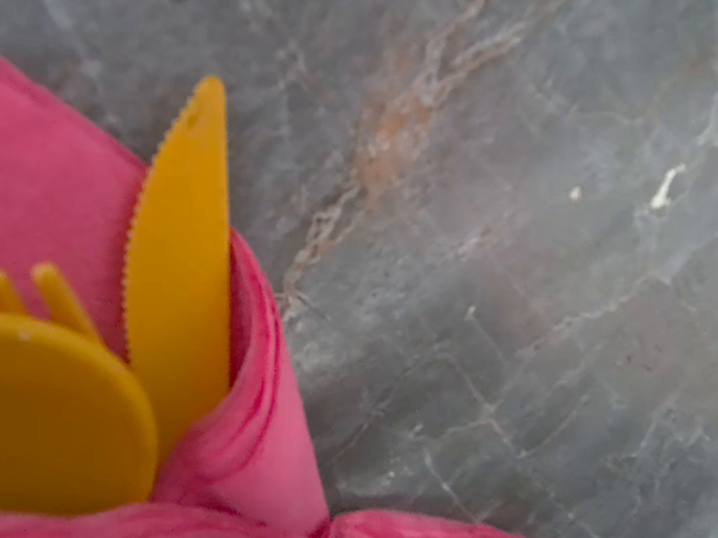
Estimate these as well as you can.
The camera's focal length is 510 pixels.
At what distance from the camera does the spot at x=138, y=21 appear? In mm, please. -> Approx. 64 millimetres
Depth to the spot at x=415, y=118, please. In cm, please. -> Approx. 8.0 centimetres
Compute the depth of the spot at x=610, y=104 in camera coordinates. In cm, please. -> Approx. 9.2 centimetres
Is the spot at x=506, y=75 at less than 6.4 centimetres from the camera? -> No
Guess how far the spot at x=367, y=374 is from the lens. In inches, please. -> Approx. 3.4 inches
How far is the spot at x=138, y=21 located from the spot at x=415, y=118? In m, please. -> Approx. 0.040 metres
